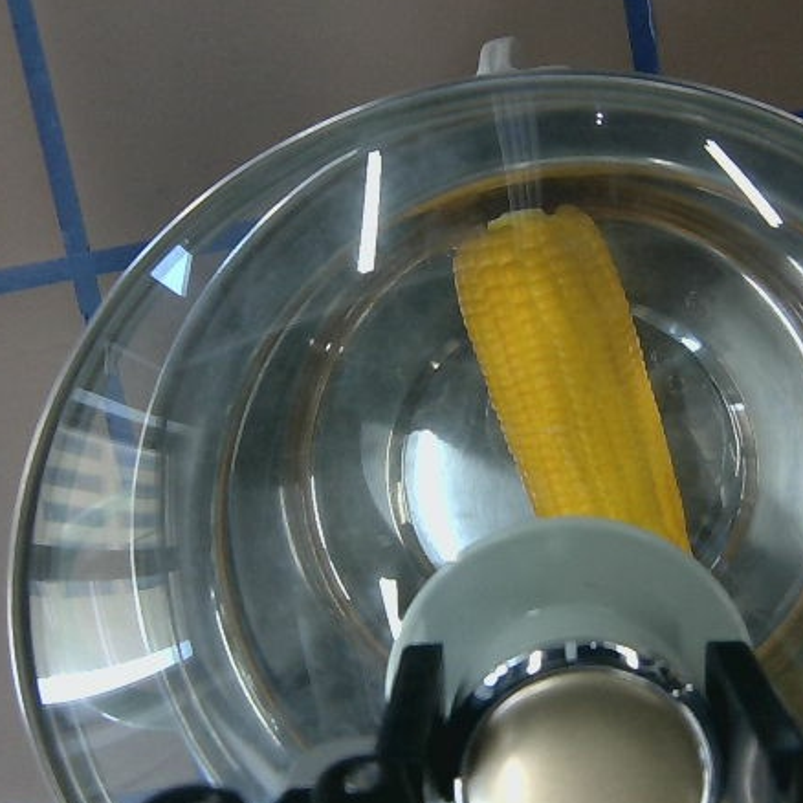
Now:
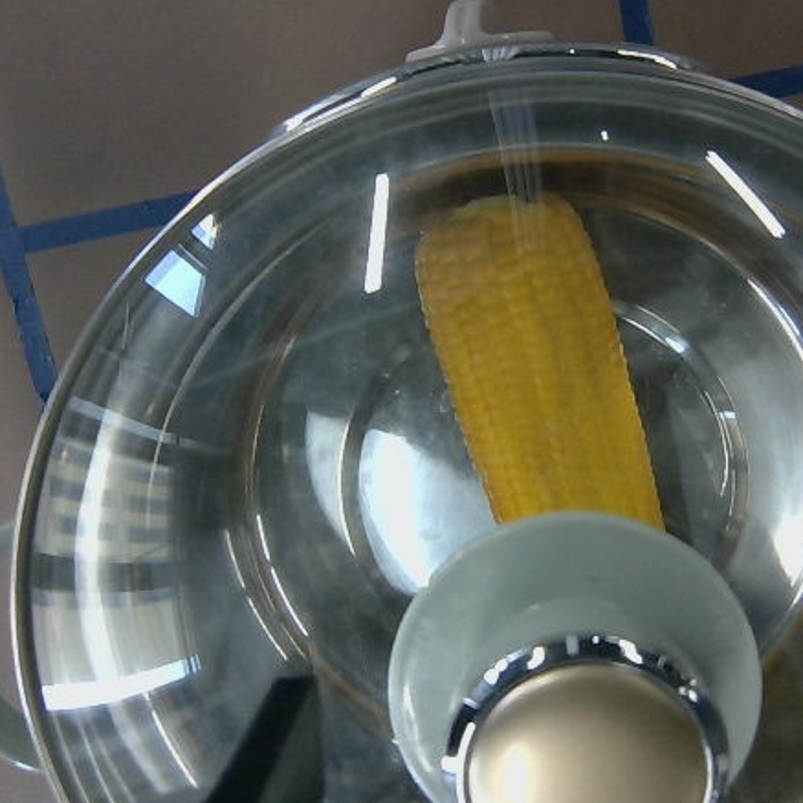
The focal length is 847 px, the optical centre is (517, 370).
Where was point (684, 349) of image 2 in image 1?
[698, 348]
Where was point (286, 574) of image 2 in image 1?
[341, 560]
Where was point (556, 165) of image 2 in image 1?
[573, 180]
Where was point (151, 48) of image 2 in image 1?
[213, 89]
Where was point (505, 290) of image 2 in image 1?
[534, 288]
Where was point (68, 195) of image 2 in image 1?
[138, 221]
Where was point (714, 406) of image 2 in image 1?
[725, 398]
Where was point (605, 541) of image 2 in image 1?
moved
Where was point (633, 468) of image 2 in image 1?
[651, 448]
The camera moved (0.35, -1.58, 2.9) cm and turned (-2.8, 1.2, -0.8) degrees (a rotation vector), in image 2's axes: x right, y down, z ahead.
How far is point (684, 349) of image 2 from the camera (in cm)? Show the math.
In image 1: (698, 348)
Lens distortion: small
With the camera's turn undone = (698, 348) rotated by (2.8, -1.2, 0.8) degrees = (681, 309)
Disparity in y = 309 - 349 = -40 px
Pixels from centre = 309 - 370 = -61 px
Depth = (focal length × move down - pixels from centre × move ahead) / disparity = (847 × (-1.58) - (-61) × 2.9) / (-40) = (-1338.26 - (-176.9)) / (-40) = -1161.36 / (-40) = 29.0 cm
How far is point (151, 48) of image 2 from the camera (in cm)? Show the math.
In image 1: (213, 89)
Lens distortion: small
With the camera's turn undone = (213, 89) rotated by (2.8, -1.2, 0.8) degrees = (192, 35)
Disparity in x = 192 - 151 = 41 px
Pixels from centre = 192 - 517 = -325 px
Depth = (focal length × move right - pixels from centre × move ahead) / disparity = (847 × 0.35 - (-325) × 2.9) / 41 = (296.45 - (-942.5)) / 41 = 1238.95 / 41 = 30.2 cm
